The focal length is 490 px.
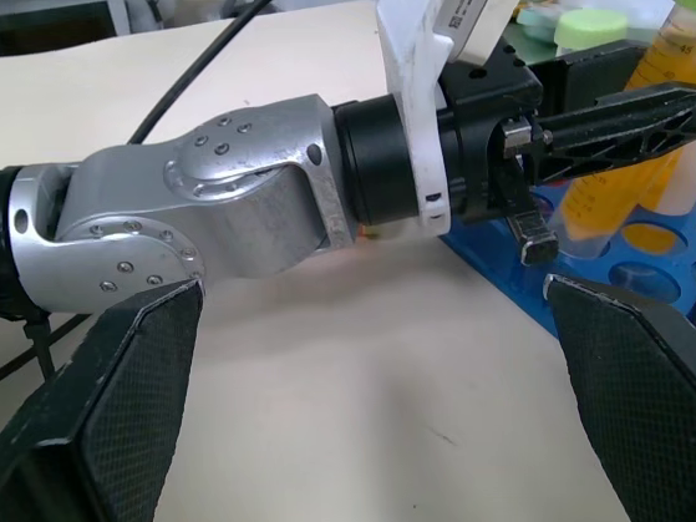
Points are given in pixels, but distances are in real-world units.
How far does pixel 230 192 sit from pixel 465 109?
78 mm

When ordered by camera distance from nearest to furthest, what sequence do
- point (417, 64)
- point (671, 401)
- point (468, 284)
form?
1. point (671, 401)
2. point (417, 64)
3. point (468, 284)

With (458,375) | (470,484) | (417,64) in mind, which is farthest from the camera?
(458,375)

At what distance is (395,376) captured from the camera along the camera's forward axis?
21.4 centimetres

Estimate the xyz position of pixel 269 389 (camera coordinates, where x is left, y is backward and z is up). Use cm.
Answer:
(3.4, -20.9, -5.5)

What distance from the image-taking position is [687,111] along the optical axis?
0.16 m

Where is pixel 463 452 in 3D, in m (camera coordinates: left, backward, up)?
(-0.043, -0.186, -0.072)

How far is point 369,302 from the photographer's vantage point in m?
0.25

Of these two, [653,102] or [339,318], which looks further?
[339,318]

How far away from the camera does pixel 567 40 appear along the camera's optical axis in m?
0.25

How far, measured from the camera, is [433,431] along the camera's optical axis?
0.19 metres

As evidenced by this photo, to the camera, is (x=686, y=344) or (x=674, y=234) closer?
(x=686, y=344)

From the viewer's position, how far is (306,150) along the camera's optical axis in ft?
0.51

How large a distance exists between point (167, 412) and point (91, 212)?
0.10 meters

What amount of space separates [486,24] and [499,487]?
152mm

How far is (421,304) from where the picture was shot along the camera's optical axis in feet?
0.82

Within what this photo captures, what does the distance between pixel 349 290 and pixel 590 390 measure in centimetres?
17.6

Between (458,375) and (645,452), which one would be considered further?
(458,375)

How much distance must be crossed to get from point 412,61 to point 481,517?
0.15 meters

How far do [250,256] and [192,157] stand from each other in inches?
1.51

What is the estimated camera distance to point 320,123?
0.16 m

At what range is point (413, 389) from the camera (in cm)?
20.9

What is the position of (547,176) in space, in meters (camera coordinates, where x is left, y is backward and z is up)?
(-0.069, -0.173, 0.029)
